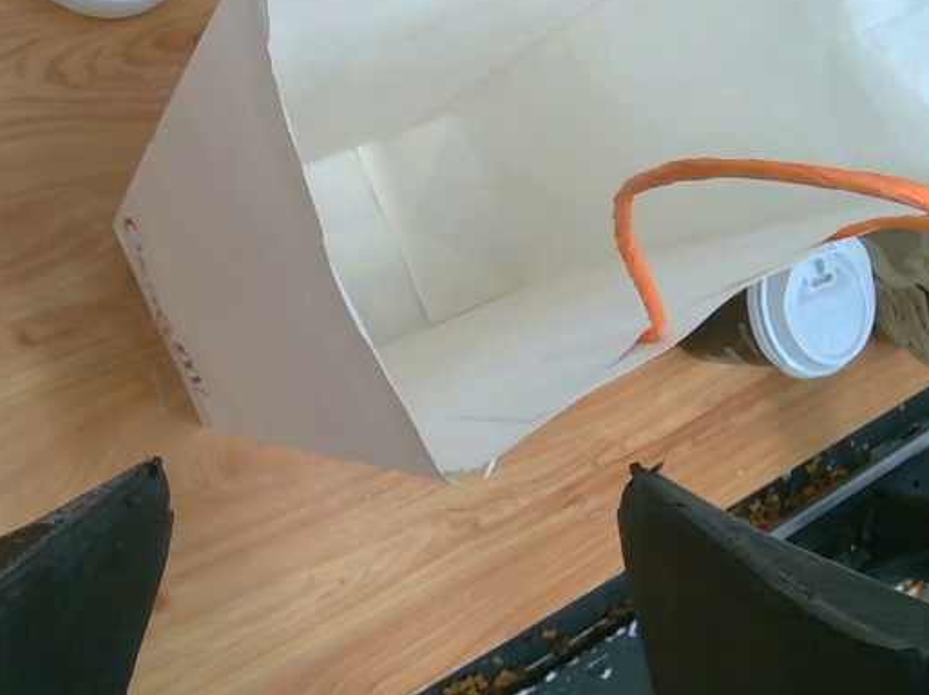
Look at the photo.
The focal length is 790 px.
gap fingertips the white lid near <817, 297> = 379 millimetres
